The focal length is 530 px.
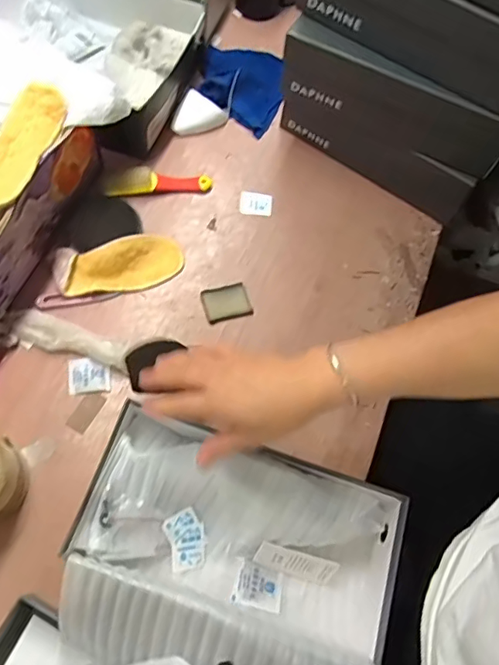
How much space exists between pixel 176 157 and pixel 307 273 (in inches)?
10.35

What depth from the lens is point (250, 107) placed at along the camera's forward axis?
79.6 cm

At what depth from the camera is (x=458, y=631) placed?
1.281ft

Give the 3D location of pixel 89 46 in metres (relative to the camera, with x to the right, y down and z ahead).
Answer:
(-0.254, -0.453, 0.801)

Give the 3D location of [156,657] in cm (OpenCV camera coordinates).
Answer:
(-8.1, 28.0, 46.8)

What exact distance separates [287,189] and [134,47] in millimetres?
321

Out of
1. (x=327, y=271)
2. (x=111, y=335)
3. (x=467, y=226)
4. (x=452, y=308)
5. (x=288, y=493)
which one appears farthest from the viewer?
(x=467, y=226)

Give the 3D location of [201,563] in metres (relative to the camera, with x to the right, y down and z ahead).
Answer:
(-0.050, 0.237, 0.555)

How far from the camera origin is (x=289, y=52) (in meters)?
0.643

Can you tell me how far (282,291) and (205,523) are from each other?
30.3cm

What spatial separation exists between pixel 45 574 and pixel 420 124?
67.5 cm

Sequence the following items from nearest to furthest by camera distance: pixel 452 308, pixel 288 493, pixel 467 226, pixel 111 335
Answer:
1. pixel 452 308
2. pixel 288 493
3. pixel 111 335
4. pixel 467 226

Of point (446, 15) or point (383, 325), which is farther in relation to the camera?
point (383, 325)

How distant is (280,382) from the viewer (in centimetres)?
43.4

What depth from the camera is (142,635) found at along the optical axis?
47.6 cm

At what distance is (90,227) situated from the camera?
68.3 cm

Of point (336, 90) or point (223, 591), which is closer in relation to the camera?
point (223, 591)

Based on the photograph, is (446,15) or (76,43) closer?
(446,15)

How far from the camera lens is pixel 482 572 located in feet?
1.274

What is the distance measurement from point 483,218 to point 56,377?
3.229ft

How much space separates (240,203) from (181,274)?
14.1cm

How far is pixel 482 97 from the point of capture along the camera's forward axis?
588 millimetres

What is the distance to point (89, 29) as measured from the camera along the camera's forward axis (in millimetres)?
826
